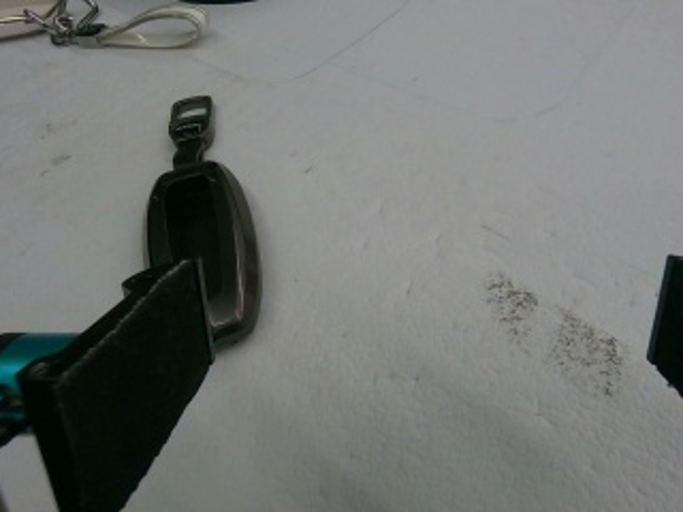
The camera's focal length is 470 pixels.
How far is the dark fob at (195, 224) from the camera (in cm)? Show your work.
Actual size ≈ 3.7 cm
Edges: (146, 237), (247, 211)
Size in the image = √((247 − 146)² + (237 − 211)²) = 104 px
Distance from the camera = focal length × actual size ÷ size in the image = 470 × 3.7 ÷ 104 = 16.7 cm
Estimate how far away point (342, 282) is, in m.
0.172
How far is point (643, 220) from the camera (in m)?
0.182
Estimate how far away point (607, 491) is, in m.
0.124
